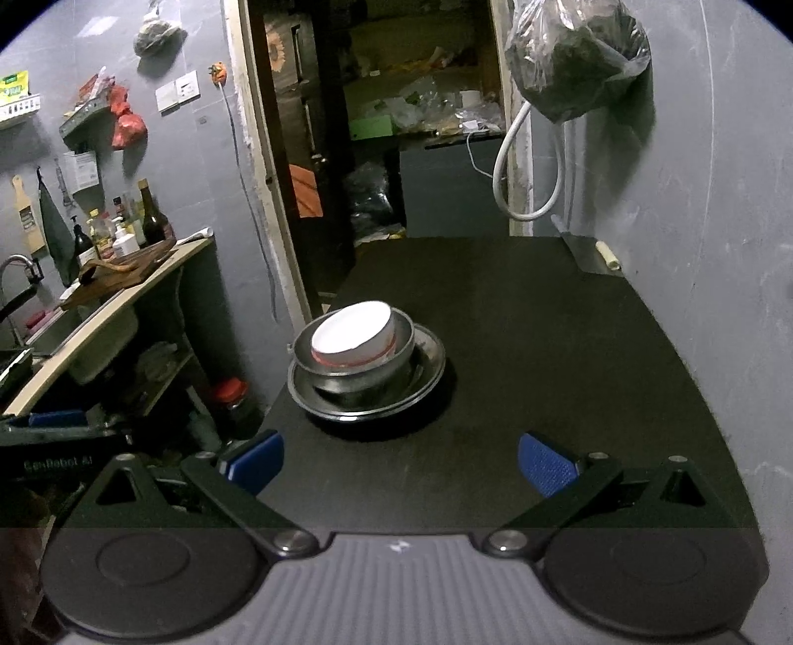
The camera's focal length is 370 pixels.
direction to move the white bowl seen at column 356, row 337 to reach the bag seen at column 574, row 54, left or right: right
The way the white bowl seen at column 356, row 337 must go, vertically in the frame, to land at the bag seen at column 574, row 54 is up.
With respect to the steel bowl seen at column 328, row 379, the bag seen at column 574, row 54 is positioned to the right in the frame.
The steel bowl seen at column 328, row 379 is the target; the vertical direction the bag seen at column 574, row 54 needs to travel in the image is down.
